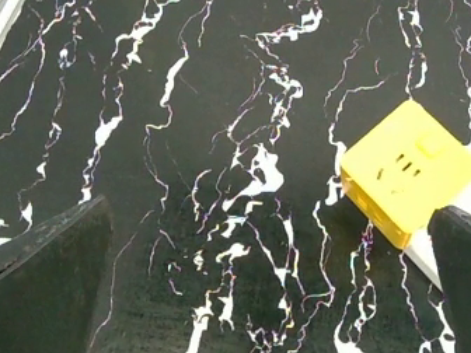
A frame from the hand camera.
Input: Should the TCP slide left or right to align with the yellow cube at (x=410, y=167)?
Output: right
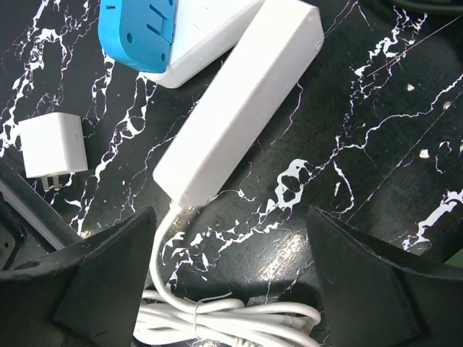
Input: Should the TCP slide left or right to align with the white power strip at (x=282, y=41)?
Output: right
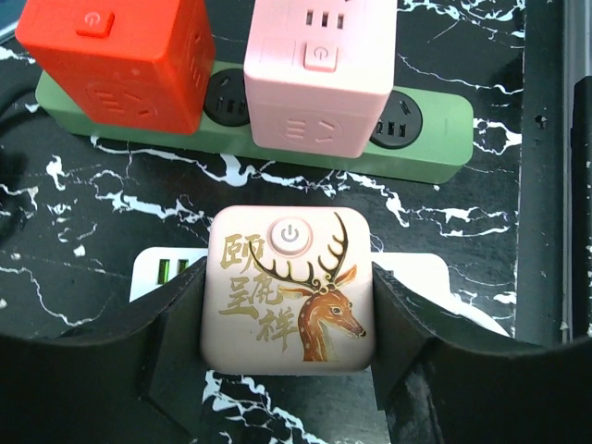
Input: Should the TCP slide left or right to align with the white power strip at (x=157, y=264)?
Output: left
